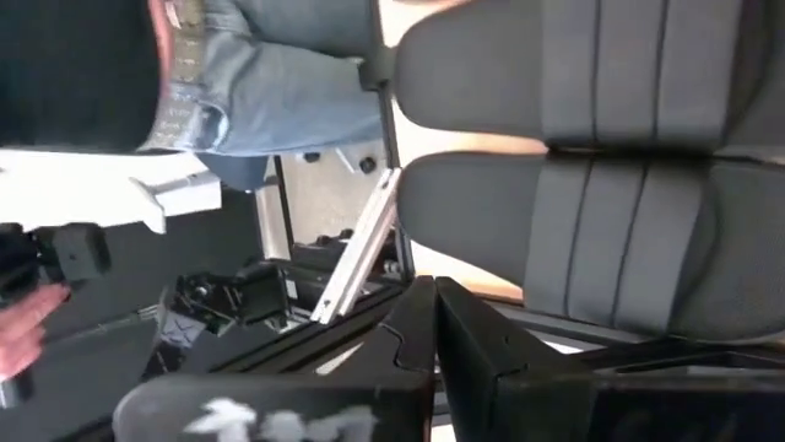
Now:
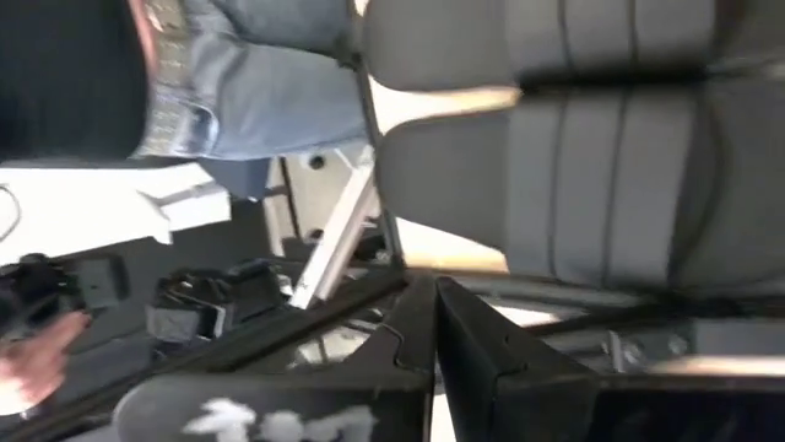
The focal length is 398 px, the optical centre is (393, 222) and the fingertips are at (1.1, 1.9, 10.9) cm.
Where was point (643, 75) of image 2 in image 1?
[661, 151]
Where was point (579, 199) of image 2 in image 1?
[596, 251]
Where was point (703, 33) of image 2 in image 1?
[716, 127]
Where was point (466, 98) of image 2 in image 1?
[492, 139]
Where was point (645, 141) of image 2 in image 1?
[660, 209]
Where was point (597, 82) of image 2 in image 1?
[621, 154]
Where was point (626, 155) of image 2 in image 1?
[642, 218]
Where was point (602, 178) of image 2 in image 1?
[619, 235]
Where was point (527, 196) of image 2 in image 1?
[550, 245]
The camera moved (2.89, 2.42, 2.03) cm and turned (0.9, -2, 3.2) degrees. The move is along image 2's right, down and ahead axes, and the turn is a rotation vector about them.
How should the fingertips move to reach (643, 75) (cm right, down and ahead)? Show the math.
Same point in image 1: (661, 151)
Lens distortion: small
Corrected for the turn = (661, 151) rotated by (-0.9, 2, -3.2) degrees = (676, 140)
Parallax in y = 140 − 75 = 65 px
Pixels from centre = 140 − 222 = -82 px
Depth = (focal length × move down − pixels from centre × move ahead) / parallax = (398 × 2.42 − (-82) × 2.03) / 65 = (963.16 − (-166.46)) / 65 = 1129.62 / 65 = 17.4 cm
Right of the camera ≈ 11.1 cm
Down from the camera ≈ -6.5 cm
Offset = (right, down, depth) − fingertips = (11.1, -6.5, 17.4) − (1.1, 1.9, 10.9) = (10.0, -8.4, 6.5) cm
Between the fingers? no
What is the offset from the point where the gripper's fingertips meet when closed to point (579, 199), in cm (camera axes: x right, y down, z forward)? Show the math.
Same point in image 1: (596, 251)
Lens distortion: small
Corrected for the turn = (596, 251) rotated by (-0.9, 2, -3.2) degrees = (616, 246)
Parallax in y = 246 − 199 = 47 px
Pixels from centre = 246 − 222 = 24 px
Depth = (focal length × move down − pixels from centre × move ahead) / parallax = (398 × 2.42 − 24 × 2.03) / 47 = (963.16 − 48.72) / 47 = 914.44 / 47 = 19.5 cm
Right of the camera = (x − centre x) × depth / focal length = (579 − 393) × 19.5 / 398 = 9.1 cm
Down from the camera = (y − centre y) × depth / focal length = (199 − 222) × 19.5 / 398 = -1.1 cm
Offset = (right, down, depth) − fingertips = (9.1, -1.1, 19.5) − (1.1, 1.9, 10.9) = (8.0, -3.0, 8.6) cm
Between the fingers? no
